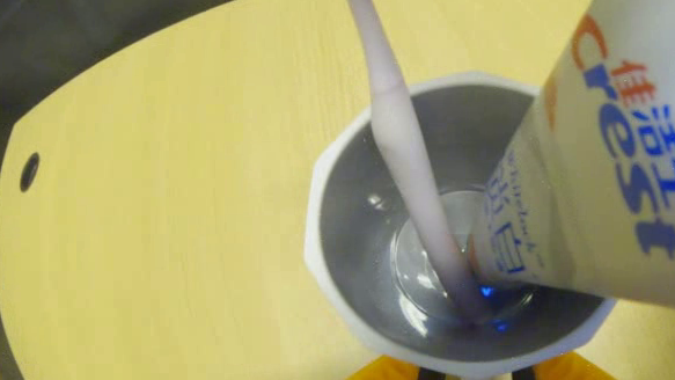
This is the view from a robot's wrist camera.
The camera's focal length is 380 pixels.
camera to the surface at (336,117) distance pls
Somewhere near 22.4 centimetres.
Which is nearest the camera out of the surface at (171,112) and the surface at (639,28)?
The surface at (639,28) is nearer the lens.
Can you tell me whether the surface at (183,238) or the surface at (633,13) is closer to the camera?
The closer one is the surface at (633,13).
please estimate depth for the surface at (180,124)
About 25.9 centimetres from the camera.
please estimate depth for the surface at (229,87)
25.9 centimetres or so.
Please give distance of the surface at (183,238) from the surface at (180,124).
Estimated: 9.6 centimetres.
